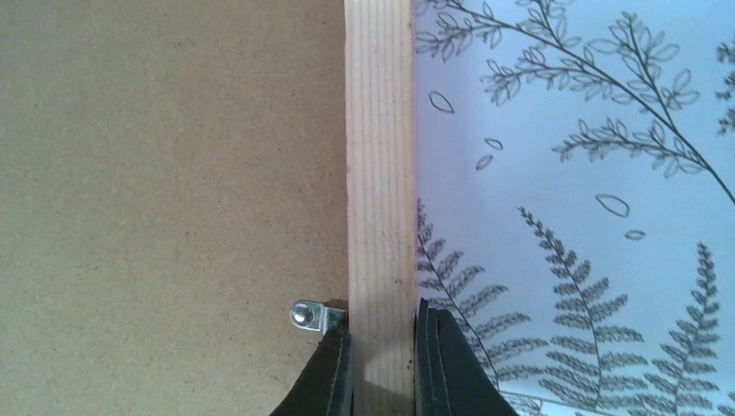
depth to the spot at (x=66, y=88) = 0.117 meters
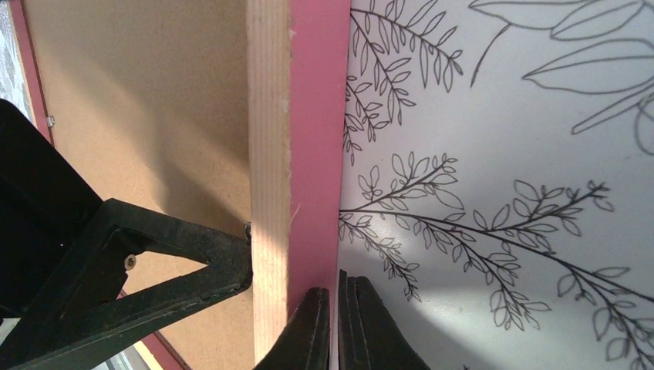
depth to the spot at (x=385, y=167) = 0.083 meters
